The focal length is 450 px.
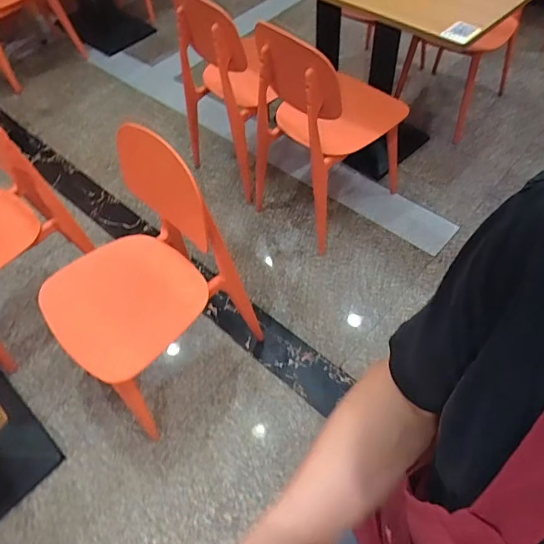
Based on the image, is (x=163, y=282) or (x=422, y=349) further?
(x=163, y=282)

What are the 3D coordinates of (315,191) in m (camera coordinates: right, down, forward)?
(0.167, -0.307, 1.704)

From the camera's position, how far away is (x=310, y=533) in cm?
33.6

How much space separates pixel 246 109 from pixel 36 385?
4.137ft

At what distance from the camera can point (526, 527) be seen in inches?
7.88

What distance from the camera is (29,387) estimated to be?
155.4 cm

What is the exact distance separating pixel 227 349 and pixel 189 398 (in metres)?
0.208

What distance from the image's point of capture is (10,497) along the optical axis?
133.3 cm

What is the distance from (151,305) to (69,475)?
24.21 inches

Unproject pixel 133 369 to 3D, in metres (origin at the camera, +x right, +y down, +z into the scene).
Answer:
(-0.354, 0.249, 1.142)

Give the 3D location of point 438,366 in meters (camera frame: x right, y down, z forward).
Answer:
(0.114, 0.065, 0.306)

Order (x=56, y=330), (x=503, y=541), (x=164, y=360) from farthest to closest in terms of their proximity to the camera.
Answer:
(x=164, y=360)
(x=56, y=330)
(x=503, y=541)

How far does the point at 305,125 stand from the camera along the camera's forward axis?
1559mm

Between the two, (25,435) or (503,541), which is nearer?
(503,541)

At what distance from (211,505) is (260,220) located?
113.0 centimetres

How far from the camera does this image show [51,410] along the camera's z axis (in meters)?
1.517

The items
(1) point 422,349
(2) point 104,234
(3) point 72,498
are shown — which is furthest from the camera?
(2) point 104,234

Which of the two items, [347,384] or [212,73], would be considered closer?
[347,384]

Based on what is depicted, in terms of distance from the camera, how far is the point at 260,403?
4.855 ft

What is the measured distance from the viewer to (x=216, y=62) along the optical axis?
1.632m

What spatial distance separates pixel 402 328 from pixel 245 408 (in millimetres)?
1172

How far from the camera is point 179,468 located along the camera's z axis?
134.7 centimetres

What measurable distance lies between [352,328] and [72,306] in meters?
0.936
